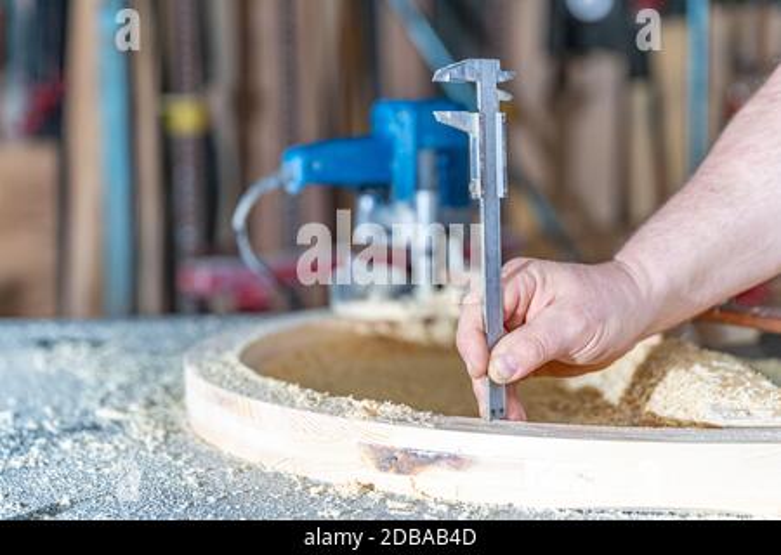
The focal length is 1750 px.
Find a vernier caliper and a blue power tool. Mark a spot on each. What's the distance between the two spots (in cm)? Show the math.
Vernier caliper: at (486, 188), depth ≈ 116.9 cm
Blue power tool: at (380, 181), depth ≈ 161.7 cm
Offset across the image ≈ 7.9 cm
Depth offset = 161.7 − 116.9 = 44.8 cm
Total distance = √(offset across the image² + depth offset²) = √(7.9² + 44.8²) = 45.5 cm
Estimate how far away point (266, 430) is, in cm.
124.9
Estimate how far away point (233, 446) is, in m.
1.29
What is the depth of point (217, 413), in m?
1.31
